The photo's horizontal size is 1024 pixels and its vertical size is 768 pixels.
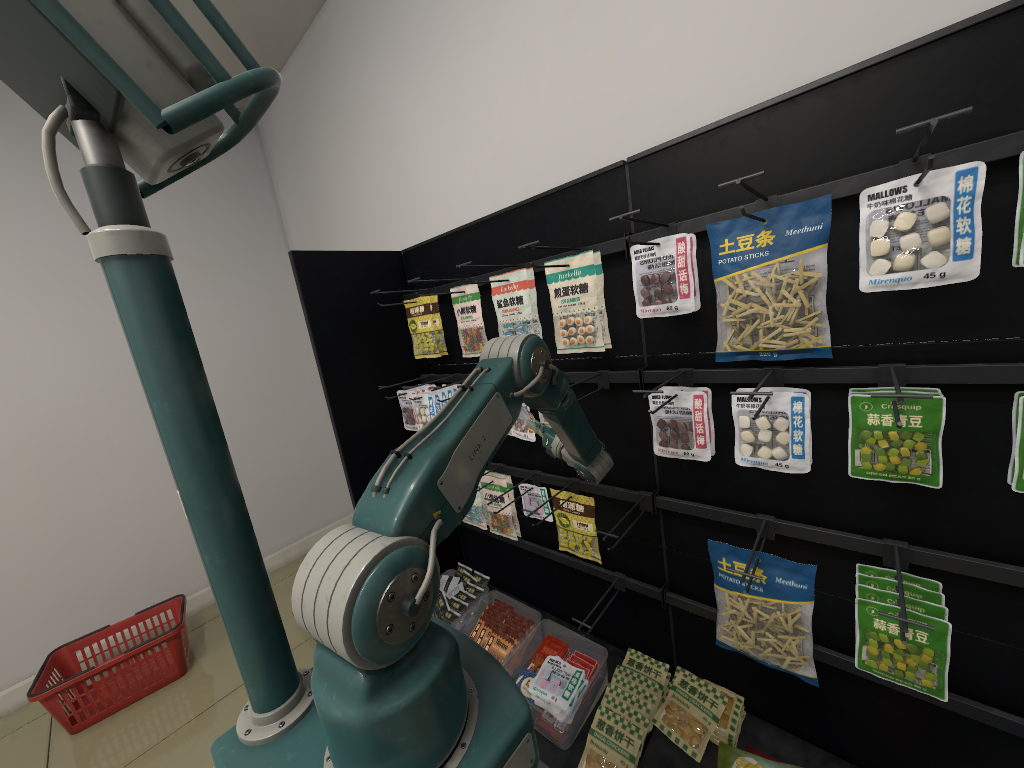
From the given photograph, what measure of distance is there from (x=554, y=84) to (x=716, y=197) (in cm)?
57.2

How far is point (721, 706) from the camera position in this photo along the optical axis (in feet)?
3.237

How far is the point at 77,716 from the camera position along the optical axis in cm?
142.8

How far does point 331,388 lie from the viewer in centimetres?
132.5

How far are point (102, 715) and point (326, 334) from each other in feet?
5.603

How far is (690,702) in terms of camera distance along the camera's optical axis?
1008 mm

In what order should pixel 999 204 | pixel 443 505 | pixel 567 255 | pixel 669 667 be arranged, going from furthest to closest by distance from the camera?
pixel 669 667, pixel 567 255, pixel 999 204, pixel 443 505

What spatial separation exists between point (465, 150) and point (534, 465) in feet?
3.547

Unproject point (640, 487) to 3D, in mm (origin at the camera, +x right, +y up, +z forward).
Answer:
(357, -288, 1080)

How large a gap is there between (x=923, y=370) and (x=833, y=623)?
0.584 m

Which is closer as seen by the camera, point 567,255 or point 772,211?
point 772,211

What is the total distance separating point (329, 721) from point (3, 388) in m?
2.269

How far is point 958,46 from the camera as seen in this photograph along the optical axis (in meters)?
0.560

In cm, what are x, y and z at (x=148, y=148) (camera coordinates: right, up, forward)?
(-34.1, 22.1, 36.4)

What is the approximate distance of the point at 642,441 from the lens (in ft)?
3.418

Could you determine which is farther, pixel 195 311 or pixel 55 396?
pixel 195 311

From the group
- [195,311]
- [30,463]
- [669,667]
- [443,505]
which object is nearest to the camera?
[443,505]

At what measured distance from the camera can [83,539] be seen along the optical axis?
1.736 metres

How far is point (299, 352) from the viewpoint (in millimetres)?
2399

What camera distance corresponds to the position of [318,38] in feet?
5.457

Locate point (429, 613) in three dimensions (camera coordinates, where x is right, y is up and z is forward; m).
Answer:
(-0.084, -0.233, 0.394)

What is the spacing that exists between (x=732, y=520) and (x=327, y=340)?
129.5 centimetres

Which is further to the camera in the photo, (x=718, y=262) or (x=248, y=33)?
(x=248, y=33)
